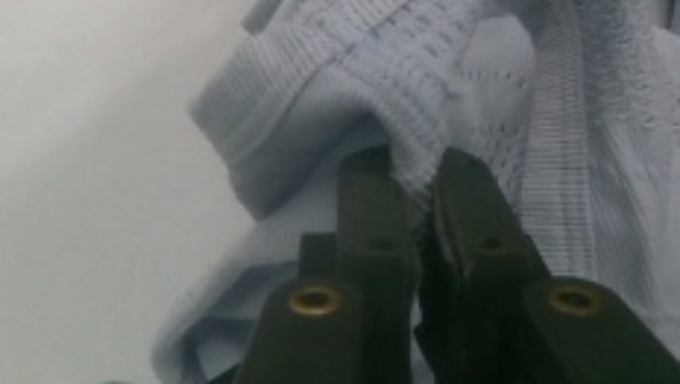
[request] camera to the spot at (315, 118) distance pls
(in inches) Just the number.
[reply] 4.0
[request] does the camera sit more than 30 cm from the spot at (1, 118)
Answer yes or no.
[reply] no
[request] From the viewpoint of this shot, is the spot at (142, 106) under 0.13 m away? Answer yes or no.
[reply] no
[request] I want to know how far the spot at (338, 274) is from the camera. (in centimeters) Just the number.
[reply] 8.0
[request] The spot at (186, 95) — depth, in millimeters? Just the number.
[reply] 258
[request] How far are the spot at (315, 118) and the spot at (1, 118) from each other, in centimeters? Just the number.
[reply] 18.0
